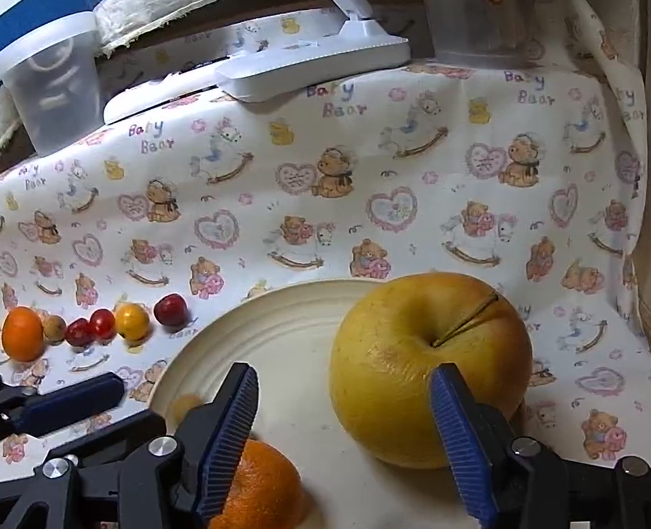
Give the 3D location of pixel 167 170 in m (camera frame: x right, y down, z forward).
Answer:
(-0.115, -0.068, 0.259)

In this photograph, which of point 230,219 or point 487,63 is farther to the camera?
point 230,219

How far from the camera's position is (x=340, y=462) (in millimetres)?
174

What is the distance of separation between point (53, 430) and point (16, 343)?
188mm

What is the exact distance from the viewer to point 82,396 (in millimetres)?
143

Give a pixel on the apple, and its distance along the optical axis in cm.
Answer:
[428, 350], 13.8 cm

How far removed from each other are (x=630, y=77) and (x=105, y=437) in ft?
1.166

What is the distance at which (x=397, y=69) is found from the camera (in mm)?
233

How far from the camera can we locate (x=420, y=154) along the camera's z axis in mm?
250

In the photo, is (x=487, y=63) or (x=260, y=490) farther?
(x=487, y=63)

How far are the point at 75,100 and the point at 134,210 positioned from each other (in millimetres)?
113

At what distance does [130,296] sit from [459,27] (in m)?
0.341

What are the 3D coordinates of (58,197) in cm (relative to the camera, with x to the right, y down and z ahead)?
(-22.5, -5.7, 26.7)

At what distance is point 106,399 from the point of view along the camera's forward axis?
6.03 inches

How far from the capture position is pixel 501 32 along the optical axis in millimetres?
208

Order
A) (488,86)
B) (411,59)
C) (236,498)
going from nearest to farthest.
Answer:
(236,498)
(488,86)
(411,59)

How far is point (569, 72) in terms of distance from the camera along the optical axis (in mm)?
212

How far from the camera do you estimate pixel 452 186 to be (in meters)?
0.254
